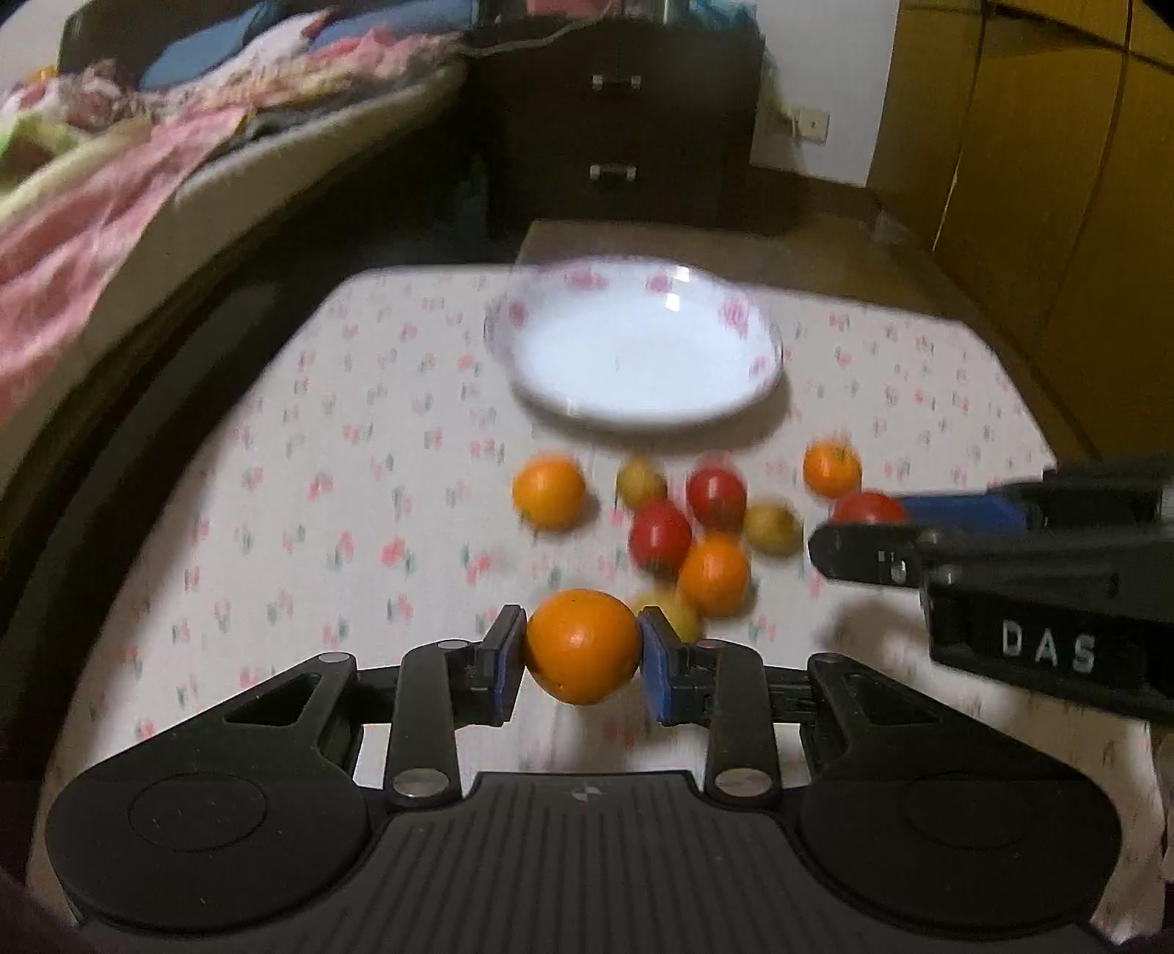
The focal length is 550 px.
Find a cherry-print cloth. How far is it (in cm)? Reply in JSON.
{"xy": [344, 511], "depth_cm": 26.0}
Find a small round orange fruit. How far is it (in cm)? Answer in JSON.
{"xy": [548, 488], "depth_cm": 24.4}
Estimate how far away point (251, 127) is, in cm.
32.8
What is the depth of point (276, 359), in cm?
34.9
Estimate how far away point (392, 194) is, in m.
0.611
